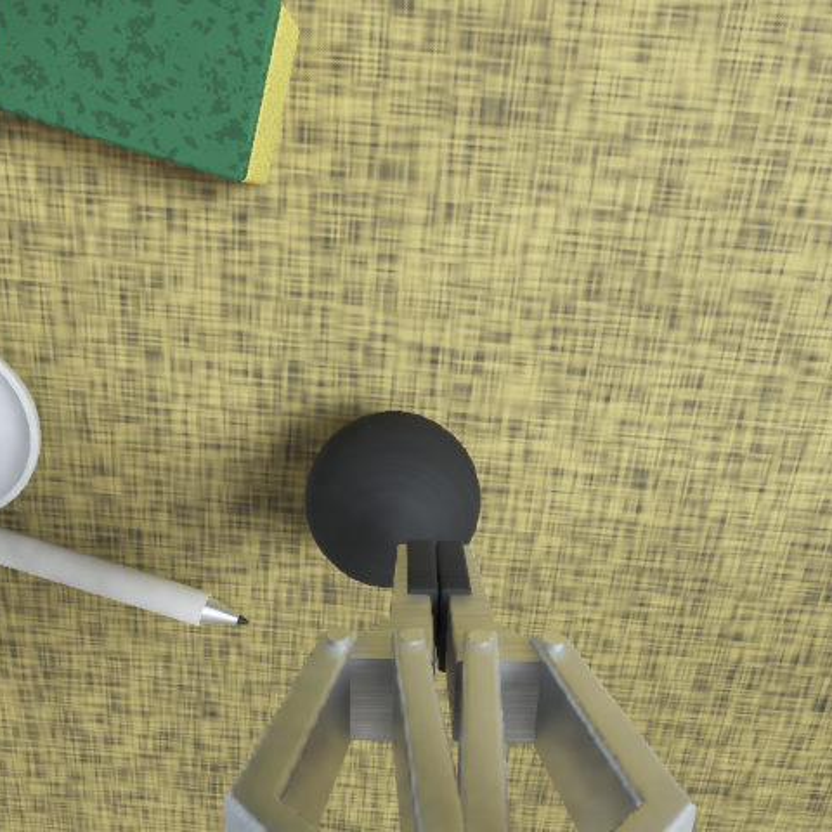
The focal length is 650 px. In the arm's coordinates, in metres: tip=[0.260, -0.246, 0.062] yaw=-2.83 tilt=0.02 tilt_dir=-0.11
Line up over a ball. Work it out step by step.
Ball: pixel (389, 493)
Going straight down, the gripper lands at: (431, 514)
Error right in the picture: about -0.014 m
Error up in the picture: about 0.008 m
Picture right, in the arm's axes = (cos(yaw), sin(yaw)) = (cos(-2.83), sin(-2.83)) = (-0.952, -0.307)
Picture up, in the arm's axes = (-sin(yaw), cos(yaw)) = (0.307, -0.952)
Move = error right * picture right + error up * picture up = -0.014 * (-0.952, -0.307) + 0.008 * (0.307, -0.952) = (0.016, -0.003) m
Target = tip + move = (0.260, -0.246) + (0.016, -0.003) = (0.276, -0.249) m
Length of the move = sqrt(0.016^2 + (-0.003)^2) = 0.016 m
Already lined up (within 0.02 m)? 0.016 < 0.02, so yes
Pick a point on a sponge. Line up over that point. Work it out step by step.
Sponge: pixel (148, 75)
Going straight down, the gripper lands at: (431, 514)
Error right in the picture: about -0.092 m
Error up in the picture: about 0.137 m
Picture right, in the arm's axes = (cos(yaw), sin(yaw)) = (cos(-2.83), sin(-2.83)) = (-0.952, -0.307)
Picture up, in the arm's axes = (-sin(yaw), cos(yaw)) = (0.307, -0.952)
Move = error right * picture right + error up * picture up = -0.092 * (-0.952, -0.307) + 0.137 * (0.307, -0.952) = (0.130, -0.102) m
Target = tip + move = (0.260, -0.246) + (0.130, -0.102) = (0.390, -0.348) m
Length of the move = sqrt(0.130^2 + (-0.102)^2) = 0.165 m
Already lined up (within 0.02 m)? 0.165 >= 0.02, so no
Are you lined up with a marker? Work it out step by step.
Marker: pixel (77, 569)
Going straight down, the gripper lands at: (431, 514)
Error right in the picture: about -0.152 m
Error up in the picture: about -0.054 m
Picture right, in the arm's axes = (cos(yaw), sin(yaw)) = (cos(-2.83), sin(-2.83)) = (-0.952, -0.307)
Picture up, in the arm's axes = (-sin(yaw), cos(yaw)) = (0.307, -0.952)
Move = error right * picture right + error up * picture up = -0.152 * (-0.952, -0.307) + (-0.054) * (0.307, -0.952) = (0.128, 0.098) m
Target = tip + move = (0.260, -0.246) + (0.128, 0.098) = (0.388, -0.148) m
Length of the move = sqrt(0.128^2 + 0.098^2) = 0.161 m
Lined up (within 0.02 m)? 0.161 >= 0.02, so no
